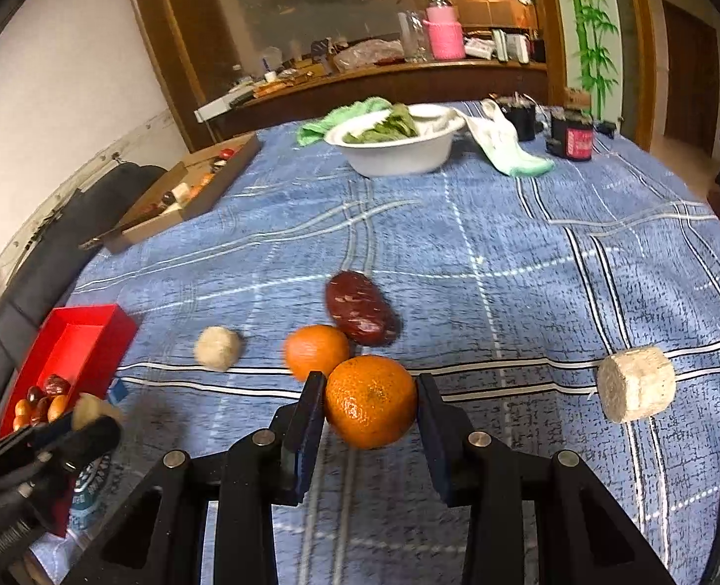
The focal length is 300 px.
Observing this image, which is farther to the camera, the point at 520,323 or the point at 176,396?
the point at 176,396

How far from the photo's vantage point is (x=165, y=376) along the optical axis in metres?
0.18

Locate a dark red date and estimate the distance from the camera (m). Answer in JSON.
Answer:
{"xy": [360, 315], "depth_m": 0.156}

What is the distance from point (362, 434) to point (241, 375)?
0.10 meters

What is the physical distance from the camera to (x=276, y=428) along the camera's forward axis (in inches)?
3.28

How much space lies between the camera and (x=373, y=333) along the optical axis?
6.02 inches

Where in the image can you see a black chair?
[51,257]

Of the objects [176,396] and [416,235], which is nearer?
[176,396]

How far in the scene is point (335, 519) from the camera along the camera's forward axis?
0.10m

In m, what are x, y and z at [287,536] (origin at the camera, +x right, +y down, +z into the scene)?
(-0.033, 0.109, 0.101)

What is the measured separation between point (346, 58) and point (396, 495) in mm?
1050

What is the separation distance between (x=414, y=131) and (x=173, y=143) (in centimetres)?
158.1

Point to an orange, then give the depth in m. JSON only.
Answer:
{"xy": [371, 405], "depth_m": 0.099}

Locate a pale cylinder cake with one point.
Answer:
(637,391)

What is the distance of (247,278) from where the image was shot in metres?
0.23

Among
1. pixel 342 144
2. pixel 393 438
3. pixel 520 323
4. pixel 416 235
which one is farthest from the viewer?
pixel 342 144

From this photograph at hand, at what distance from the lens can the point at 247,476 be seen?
2.40 inches

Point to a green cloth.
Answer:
(323,126)

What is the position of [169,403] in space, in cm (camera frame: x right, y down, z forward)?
(-13.1, 7.4, 16.7)

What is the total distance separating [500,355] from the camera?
0.460 feet

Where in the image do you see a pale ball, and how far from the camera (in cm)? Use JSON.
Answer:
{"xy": [218, 347], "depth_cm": 17.3}

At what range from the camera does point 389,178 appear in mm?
276

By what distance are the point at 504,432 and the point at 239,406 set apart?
141mm
